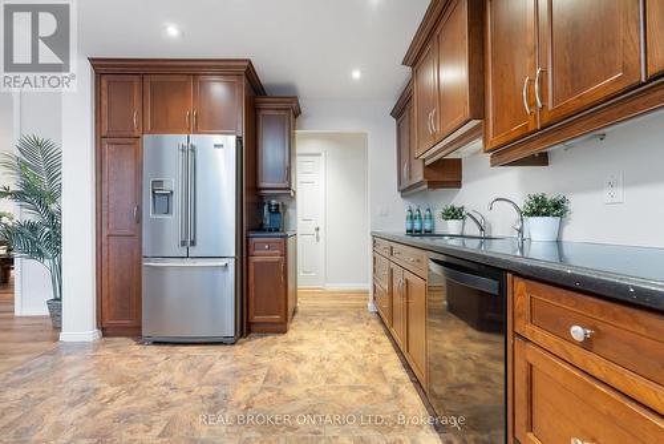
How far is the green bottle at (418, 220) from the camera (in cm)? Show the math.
Endpoints: (418, 206), (417, 233)
Actual size ≈ 26.9 cm
Apparent size = √((418 − 417)² + (233 − 206)²) = 27 px
Focal length ≈ 340 px
Depth = focal length × actual size / apparent size = 340 × 26.9 / 27 = 338.7 cm
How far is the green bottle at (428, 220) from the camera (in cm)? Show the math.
Endpoints: (428, 207), (428, 233)
Actual size ≈ 27.0 cm
Apparent size = 233 − 207 = 26 px
Depth = focal length × actual size / apparent size = 340 × 27.0 / 26 = 353.1 cm
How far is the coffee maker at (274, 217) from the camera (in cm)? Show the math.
Endpoints: (273, 199), (273, 232)
Actual size ≈ 37.2 cm
Apparent size = 232 − 199 = 33 px
Depth = focal length × actual size / apparent size = 340 × 37.2 / 33 = 383.3 cm
